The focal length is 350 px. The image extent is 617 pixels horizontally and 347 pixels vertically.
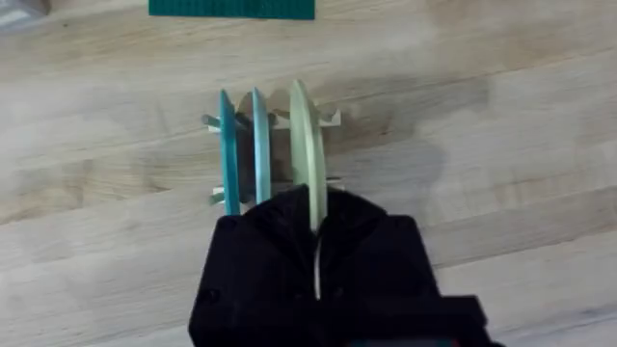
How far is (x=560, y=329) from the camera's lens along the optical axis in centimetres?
36.7

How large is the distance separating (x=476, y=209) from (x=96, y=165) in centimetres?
38.2

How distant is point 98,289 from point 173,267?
7.7 centimetres

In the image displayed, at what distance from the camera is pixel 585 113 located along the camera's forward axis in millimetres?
360

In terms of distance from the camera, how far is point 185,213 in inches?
13.81

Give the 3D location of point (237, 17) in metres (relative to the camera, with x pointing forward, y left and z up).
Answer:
(0.345, 0.074, 0.148)

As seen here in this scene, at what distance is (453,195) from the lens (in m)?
0.358

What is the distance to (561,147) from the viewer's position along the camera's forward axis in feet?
1.182

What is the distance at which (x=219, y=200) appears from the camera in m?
0.341

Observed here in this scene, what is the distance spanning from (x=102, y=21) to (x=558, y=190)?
1.594ft

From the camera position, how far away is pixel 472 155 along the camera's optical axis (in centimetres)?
35.8

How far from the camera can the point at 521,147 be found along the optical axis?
35.9 centimetres

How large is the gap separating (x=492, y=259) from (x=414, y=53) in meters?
0.225

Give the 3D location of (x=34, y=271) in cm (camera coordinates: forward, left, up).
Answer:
(34.9, 27.6, -10.2)

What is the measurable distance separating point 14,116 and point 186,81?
0.169m

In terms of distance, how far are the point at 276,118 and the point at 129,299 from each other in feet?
0.766

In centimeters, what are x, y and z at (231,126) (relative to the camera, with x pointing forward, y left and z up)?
(23.8, 5.5, 2.8)

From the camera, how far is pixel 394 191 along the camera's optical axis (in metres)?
0.356
